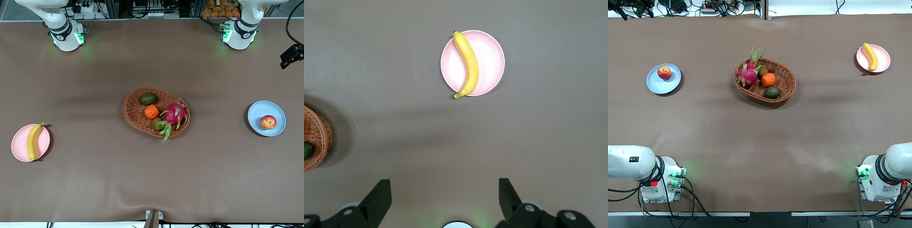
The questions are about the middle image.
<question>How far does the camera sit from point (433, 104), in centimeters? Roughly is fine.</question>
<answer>62 cm</answer>
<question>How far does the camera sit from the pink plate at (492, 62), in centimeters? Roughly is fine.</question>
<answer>58 cm</answer>
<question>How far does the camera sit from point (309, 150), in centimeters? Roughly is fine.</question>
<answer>61 cm</answer>
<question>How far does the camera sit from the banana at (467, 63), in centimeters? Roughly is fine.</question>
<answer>55 cm</answer>
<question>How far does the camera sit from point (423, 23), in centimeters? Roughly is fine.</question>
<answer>57 cm</answer>
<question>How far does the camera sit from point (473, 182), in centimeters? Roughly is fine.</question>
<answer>67 cm</answer>
